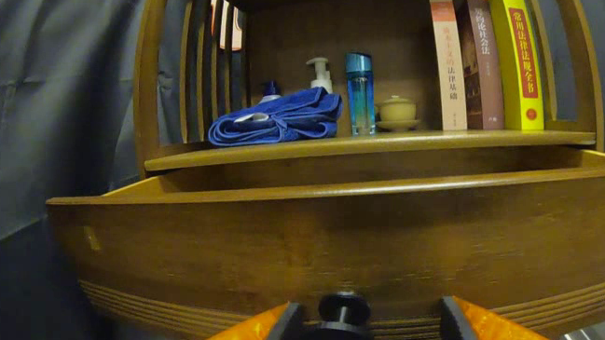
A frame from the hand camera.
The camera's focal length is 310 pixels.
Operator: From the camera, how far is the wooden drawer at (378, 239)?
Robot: Around 14.1 cm.
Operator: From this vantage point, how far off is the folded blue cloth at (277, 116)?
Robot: Around 43.6 cm.
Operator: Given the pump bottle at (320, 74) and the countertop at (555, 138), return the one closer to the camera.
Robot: The countertop.
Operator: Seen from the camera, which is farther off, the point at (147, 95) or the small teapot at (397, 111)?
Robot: The small teapot at (397, 111).
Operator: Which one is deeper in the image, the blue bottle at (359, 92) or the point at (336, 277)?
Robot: The blue bottle at (359, 92).
